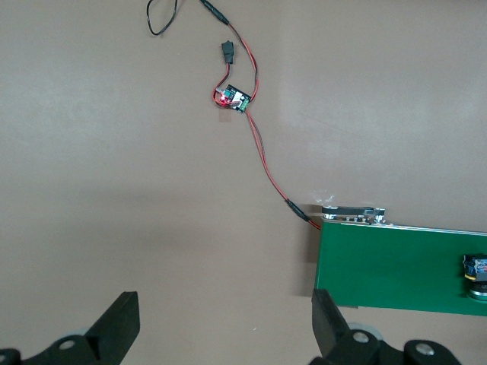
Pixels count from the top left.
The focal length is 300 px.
State the distance between the gripper fingertips and the small circuit board near x=237, y=99. (in centimeters)
44.5 centimetres
